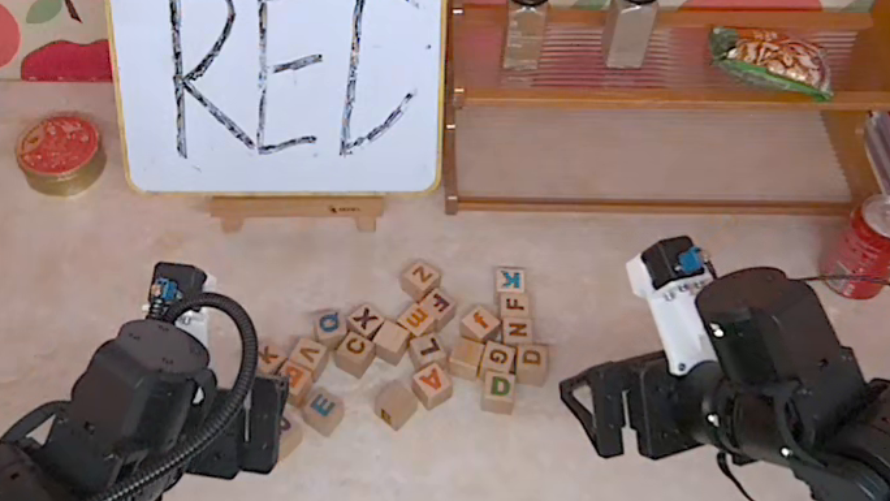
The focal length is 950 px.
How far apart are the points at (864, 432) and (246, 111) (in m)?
0.667
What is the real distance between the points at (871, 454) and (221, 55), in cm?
69.2
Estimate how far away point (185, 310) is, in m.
0.630
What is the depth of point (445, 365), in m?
0.954
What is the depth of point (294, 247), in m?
1.071
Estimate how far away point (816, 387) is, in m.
0.552
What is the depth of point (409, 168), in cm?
103.6
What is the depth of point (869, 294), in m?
1.017
